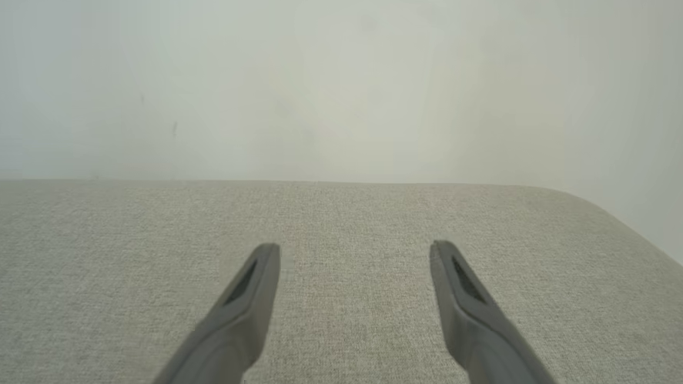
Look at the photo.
depth reading for the point at 377,328 (m): 0.191
depth reading for the point at 438,52 (m): 0.509
depth reading for the point at 142,150 (m): 0.541
depth reading for the point at 460,138 (m): 0.551
depth reading for the point at 294,252 (m): 0.252
depth reading for the point at 523,285 (m): 0.232
